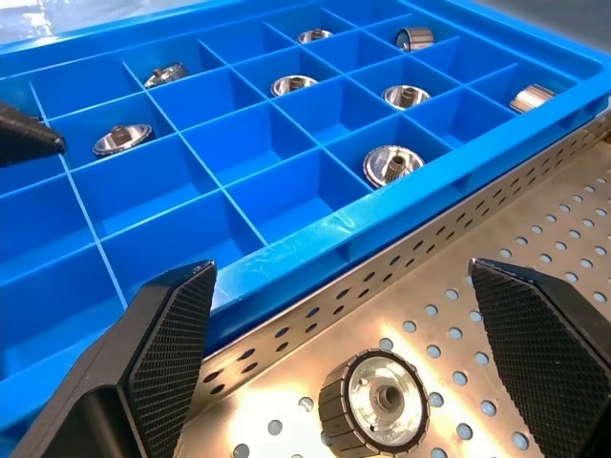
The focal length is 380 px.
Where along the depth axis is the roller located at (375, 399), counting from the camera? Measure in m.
0.137
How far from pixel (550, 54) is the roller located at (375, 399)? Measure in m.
0.245
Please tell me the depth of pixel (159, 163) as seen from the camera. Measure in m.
0.207
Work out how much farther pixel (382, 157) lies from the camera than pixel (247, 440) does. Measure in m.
0.062
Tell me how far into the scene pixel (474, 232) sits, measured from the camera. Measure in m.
0.219
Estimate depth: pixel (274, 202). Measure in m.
0.205
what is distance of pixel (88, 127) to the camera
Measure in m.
0.217
